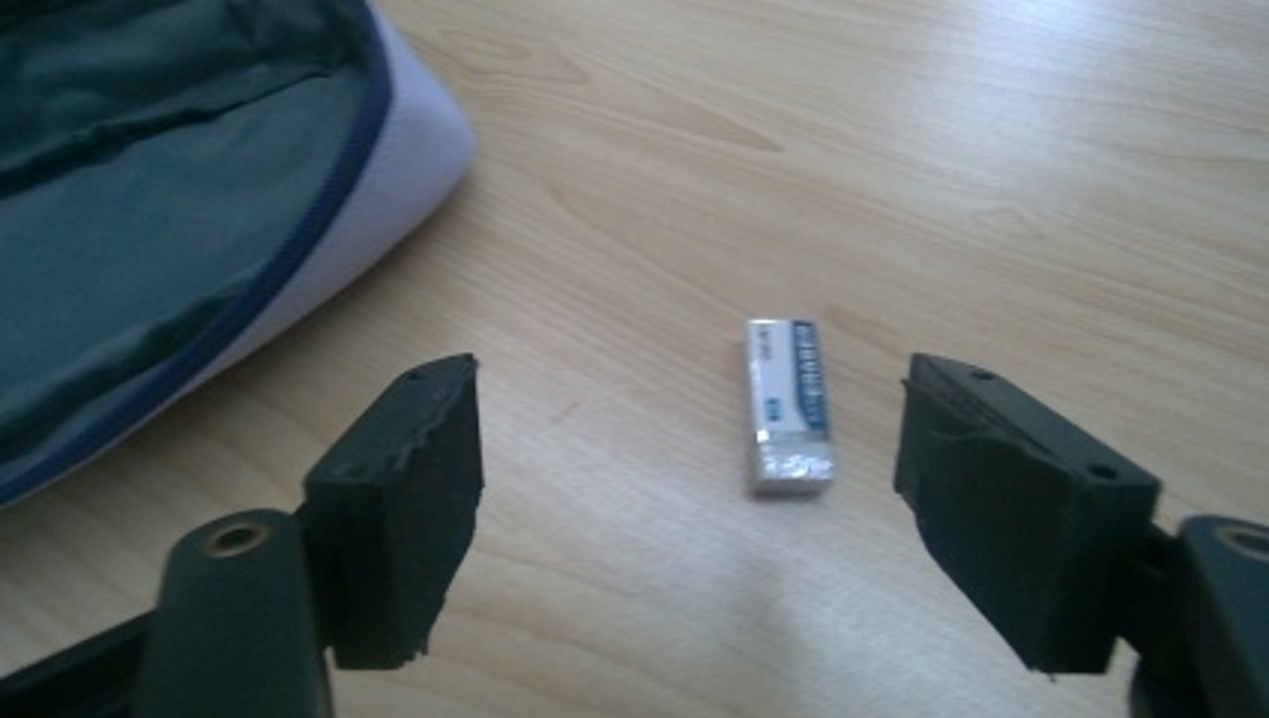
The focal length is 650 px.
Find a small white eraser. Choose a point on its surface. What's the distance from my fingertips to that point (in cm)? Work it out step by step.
Where the fingertips would meet: pixel (684, 408), depth: about 11.2 cm
Small white eraser: pixel (794, 465), depth: about 14.8 cm
Forward = object depth - fingertip depth = 14.8 - 11.2 = 3.6 cm
Right of the fingertips: about 2.8 cm
Down from the fingertips: about 1.6 cm
Distance = sqrt(forward^2 + right^2 + down^2) = sqrt(3.6^2 + 2.8^2 + 1.6^2) = 4.8 cm
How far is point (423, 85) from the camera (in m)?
0.171
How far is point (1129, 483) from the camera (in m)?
0.065
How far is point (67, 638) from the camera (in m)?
0.139
